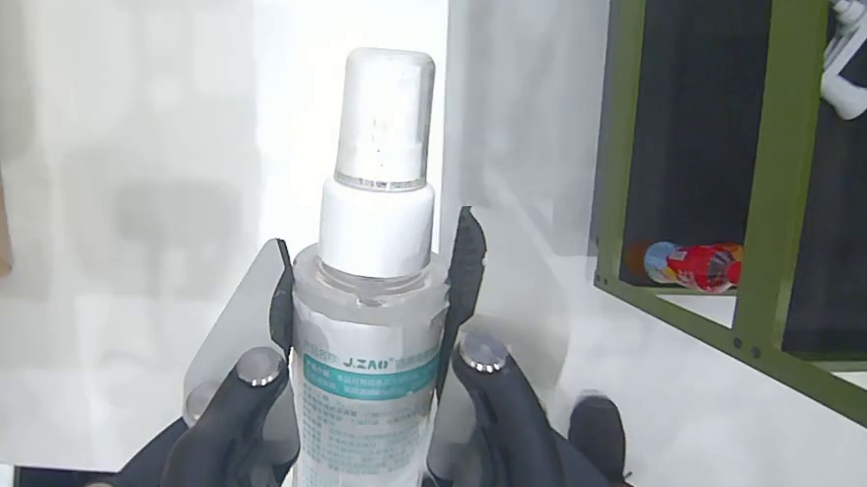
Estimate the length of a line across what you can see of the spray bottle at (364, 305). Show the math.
Physical size ≈ 3.5 cm
Edge pixels: (293, 302), (446, 310)
Apparent size = √((446 − 293)² + (310 − 302)²) = 153 px
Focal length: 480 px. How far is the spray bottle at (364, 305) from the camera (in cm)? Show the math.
Distance = focal length × physical size / apparent size = 480 × 3.5 / 153 = 11.0 cm
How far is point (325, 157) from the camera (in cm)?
27.4
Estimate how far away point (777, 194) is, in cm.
43.4
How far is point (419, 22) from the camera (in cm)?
25.8
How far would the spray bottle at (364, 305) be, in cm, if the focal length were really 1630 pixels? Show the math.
Distance = focal length × physical size / apparent size = 1630 × 3.5 / 153 = 37.3 cm
